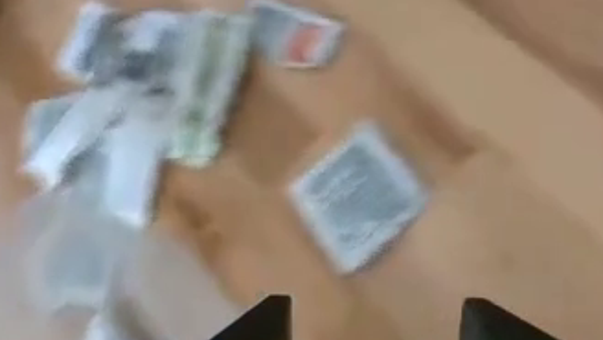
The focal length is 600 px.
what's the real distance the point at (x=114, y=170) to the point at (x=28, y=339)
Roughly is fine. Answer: ~13 centimeters
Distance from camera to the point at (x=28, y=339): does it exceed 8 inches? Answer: yes
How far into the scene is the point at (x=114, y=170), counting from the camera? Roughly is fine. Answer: ~36 centimeters
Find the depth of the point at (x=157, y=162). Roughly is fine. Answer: ~35 centimeters
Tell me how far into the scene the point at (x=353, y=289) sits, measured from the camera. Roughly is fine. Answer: ~27 centimeters
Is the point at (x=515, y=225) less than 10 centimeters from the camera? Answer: no
